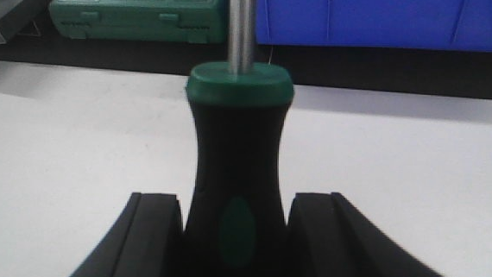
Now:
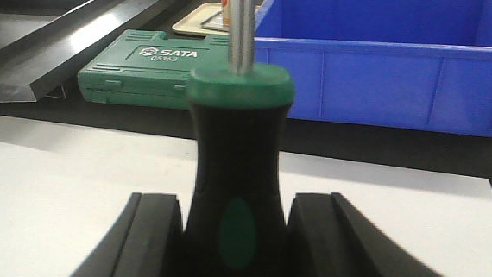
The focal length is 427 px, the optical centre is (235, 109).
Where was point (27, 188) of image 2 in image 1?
[9, 141]
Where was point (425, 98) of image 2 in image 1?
[451, 13]
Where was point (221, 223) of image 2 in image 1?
moved
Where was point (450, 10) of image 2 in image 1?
out of view
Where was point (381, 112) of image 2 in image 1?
[398, 32]
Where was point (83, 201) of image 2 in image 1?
[71, 153]
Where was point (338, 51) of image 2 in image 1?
out of view
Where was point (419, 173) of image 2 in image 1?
[440, 98]
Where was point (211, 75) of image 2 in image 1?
moved
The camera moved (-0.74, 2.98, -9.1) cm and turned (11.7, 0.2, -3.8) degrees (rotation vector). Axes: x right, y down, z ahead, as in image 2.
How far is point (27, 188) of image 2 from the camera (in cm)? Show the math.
In image 1: (9, 141)
Lens distortion: small
Without the rotation = (9, 141) rotated by (-11.7, -0.2, 3.8) degrees = (-5, 215)
Shift in x = -5 - 27 = -32 px
Pixels from centre = -5 - 235 = -240 px
Depth = (focal length · move right - pixels from centre · move ahead) / shift = (427 · (-0.74) - (-240) · (-9.1)) / (-32) = (-315.98 - 2184) / (-32) = -2499.98 / (-32) = 78.1 cm
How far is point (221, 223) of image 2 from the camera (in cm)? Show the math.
In image 1: it moved, so can't triangulate
Estimated depth ≈ 9.9 cm
